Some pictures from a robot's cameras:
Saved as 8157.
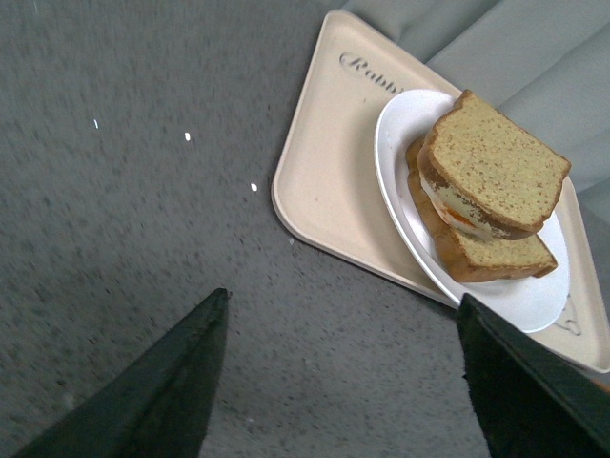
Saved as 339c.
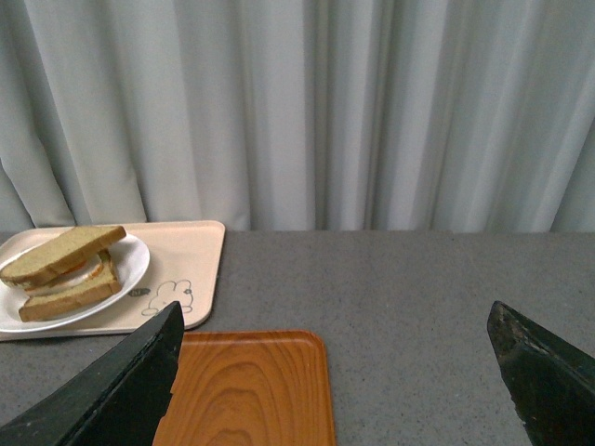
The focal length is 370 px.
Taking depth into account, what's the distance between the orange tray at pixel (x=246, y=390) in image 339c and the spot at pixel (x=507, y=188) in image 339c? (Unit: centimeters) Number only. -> 58
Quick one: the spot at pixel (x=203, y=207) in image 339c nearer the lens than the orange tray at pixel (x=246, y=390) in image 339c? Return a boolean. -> False
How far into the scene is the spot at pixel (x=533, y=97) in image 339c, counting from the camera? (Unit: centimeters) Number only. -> 60
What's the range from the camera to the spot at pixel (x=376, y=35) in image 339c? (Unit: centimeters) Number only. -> 54
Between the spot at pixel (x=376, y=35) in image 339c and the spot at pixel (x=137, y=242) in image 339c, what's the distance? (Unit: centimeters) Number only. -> 49
